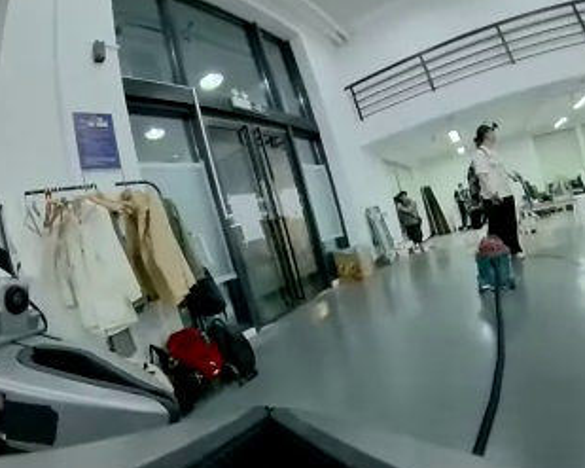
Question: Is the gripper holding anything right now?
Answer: No, it doesn't appear to be holding anything.

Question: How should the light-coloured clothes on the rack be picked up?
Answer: Lift them by their hangers so they don't slip off or crease.

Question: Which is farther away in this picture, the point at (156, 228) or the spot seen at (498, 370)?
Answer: the point at (156, 228)

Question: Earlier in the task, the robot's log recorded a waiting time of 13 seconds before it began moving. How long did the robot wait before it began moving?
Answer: It waited 13 seconds before it began moving.

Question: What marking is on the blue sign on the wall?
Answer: Pale, unreadable lettering

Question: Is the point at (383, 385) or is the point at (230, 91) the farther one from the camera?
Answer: the point at (230, 91)

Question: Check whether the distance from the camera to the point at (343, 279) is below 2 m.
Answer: no

